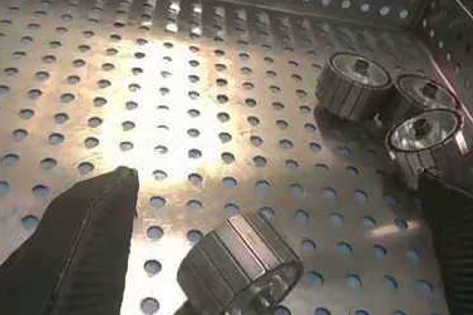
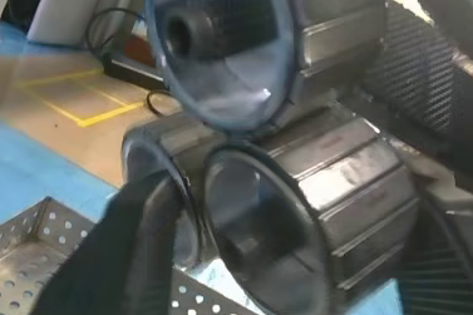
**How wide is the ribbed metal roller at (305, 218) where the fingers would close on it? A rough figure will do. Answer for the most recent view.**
Something like 4 centimetres.

